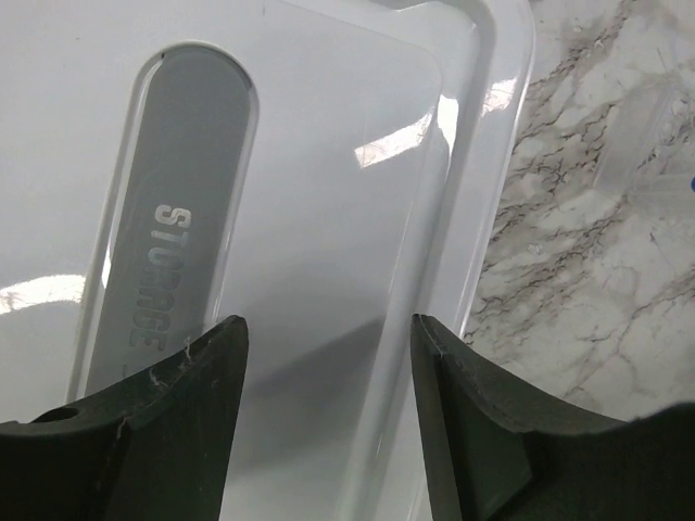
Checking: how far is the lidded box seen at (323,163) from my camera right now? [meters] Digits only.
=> 0.152
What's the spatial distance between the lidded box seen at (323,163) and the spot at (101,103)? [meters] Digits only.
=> 0.068
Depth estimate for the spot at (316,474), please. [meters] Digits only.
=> 0.161
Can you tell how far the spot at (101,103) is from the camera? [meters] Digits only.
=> 0.140
